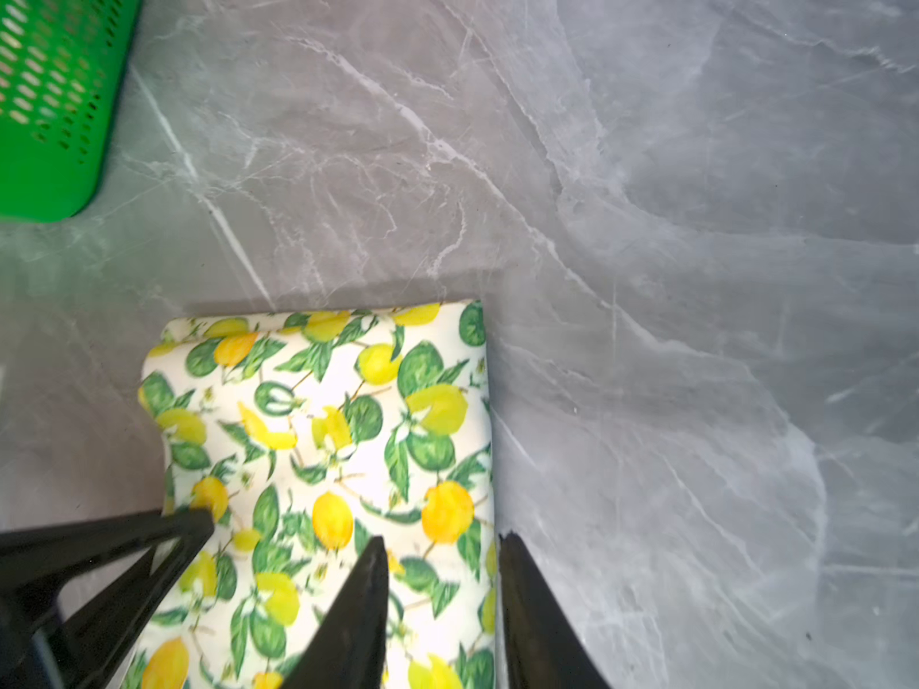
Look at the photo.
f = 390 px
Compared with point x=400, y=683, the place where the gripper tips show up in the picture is higher.
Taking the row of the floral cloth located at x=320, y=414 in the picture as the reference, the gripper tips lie below it.
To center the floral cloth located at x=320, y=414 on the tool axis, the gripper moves 59 mm to the left and 23 mm down.
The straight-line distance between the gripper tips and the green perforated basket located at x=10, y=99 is 316 mm.
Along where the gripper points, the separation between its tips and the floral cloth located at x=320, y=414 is 83 mm.
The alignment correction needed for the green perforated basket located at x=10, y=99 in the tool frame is 240 mm to the left and 102 mm up.
